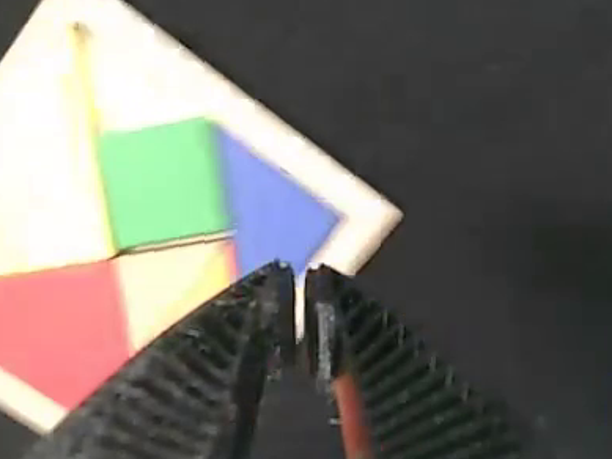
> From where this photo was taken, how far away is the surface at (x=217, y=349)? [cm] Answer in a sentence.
Measured from the camera, the surface at (x=217, y=349) is 10.8 cm away.
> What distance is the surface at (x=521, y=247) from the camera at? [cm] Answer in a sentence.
Seen from the camera, the surface at (x=521, y=247) lies at a depth of 23.3 cm.
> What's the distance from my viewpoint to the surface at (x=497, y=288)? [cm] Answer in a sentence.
The surface at (x=497, y=288) appears at a camera distance of 23.6 cm.
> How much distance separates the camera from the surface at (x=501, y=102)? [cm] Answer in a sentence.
The surface at (x=501, y=102) lies at roughly 22.3 cm from the camera.
